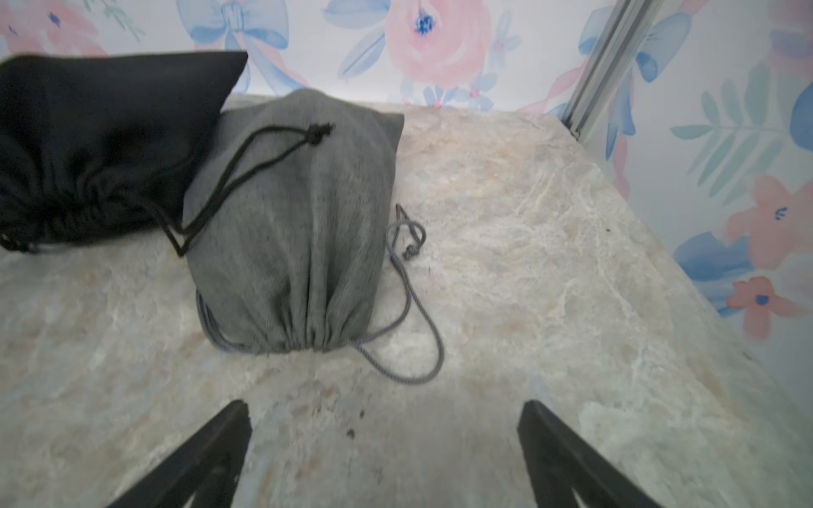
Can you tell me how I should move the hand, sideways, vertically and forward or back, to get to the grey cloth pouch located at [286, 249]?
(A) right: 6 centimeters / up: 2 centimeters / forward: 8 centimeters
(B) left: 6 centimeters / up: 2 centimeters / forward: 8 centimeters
B
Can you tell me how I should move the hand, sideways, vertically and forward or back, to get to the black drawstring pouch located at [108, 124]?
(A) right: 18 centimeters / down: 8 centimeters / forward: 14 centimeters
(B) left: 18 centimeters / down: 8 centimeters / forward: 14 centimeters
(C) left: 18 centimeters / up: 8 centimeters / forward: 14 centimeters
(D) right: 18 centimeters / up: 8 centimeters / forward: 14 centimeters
C
